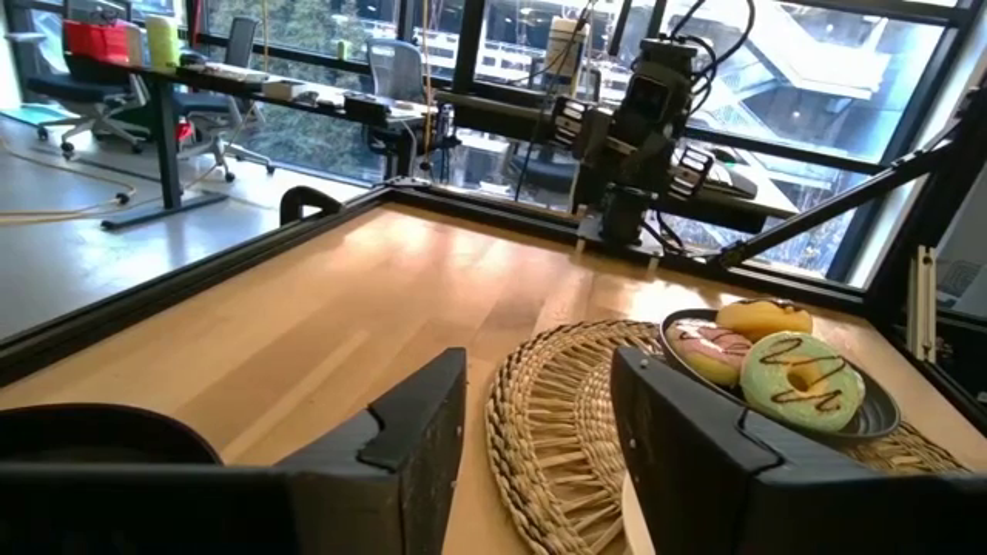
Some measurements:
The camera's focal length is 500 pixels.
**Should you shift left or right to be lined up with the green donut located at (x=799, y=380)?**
Right for the green donut located at (x=799, y=380).

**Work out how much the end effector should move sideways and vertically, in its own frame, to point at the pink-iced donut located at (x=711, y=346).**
To center the pink-iced donut located at (x=711, y=346) on the tool axis, the gripper moves 17.1 centimeters right and 14.0 centimeters down.

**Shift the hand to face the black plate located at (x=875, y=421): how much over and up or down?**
28.7 centimeters right and 18.1 centimeters down should do it.

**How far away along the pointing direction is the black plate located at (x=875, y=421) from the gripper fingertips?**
23.4 centimeters from the fingertips.

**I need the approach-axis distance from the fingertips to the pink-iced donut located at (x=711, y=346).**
Approximately 28.5 centimeters.

